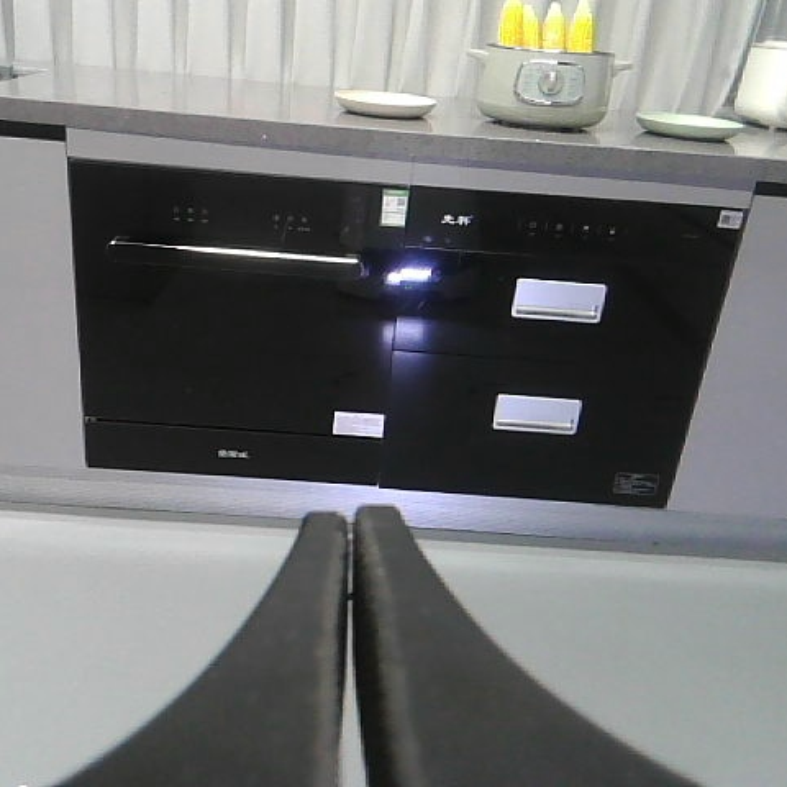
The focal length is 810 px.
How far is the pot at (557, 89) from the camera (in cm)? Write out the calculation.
Real size ≈ 24.5 cm
Endpoints: (478, 83), (609, 93)
Size in the image = sqrt((609 - 478)^2 + (93 - 83)^2) = 131 px
Distance = focal length * real size / size in the image = 810 * 24.5 / 131 = 151.5 cm
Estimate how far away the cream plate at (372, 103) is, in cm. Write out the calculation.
Real size ≈ 17.8 cm
Endpoints: (336, 100), (432, 108)
Size in the image = sqrt((432 - 336)^2 + (108 - 100)^2) = 96 px
Distance = focal length * real size / size in the image = 810 * 17.8 / 96 = 150.2 cm
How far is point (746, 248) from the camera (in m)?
1.435
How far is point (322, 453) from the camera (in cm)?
162.4
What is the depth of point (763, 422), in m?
1.584
